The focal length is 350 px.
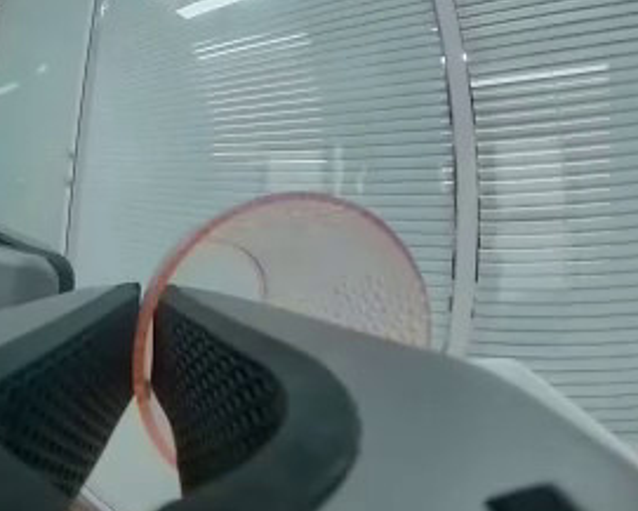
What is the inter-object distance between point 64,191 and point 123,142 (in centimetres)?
35.5

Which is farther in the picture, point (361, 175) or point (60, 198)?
point (60, 198)

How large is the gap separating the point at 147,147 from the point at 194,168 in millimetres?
191

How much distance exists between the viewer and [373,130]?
0.730 m

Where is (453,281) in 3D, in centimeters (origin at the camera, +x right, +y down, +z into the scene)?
(24.4, 5.3, 72.2)

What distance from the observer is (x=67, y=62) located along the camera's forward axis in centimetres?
99.4

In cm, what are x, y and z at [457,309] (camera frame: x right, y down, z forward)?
(24.8, 10.2, 71.1)

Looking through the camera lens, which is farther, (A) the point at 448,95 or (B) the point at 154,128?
(B) the point at 154,128

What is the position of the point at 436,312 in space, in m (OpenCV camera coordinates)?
(0.218, 0.108, 0.741)

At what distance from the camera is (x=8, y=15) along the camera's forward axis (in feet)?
3.758

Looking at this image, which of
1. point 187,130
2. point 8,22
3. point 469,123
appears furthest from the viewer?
point 8,22

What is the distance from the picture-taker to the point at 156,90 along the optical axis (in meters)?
0.878

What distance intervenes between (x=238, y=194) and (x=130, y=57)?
610mm

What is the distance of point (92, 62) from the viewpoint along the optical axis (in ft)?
3.117

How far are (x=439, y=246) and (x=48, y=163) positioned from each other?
1.314m

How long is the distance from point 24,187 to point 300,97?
1237mm

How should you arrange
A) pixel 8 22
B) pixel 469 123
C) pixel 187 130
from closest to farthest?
pixel 469 123 → pixel 187 130 → pixel 8 22

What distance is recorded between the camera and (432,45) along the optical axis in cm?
66.3

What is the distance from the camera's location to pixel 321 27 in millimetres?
723

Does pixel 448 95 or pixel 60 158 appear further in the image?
pixel 60 158

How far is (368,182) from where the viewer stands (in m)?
0.750

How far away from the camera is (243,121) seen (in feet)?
2.666

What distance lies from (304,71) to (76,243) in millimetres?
939
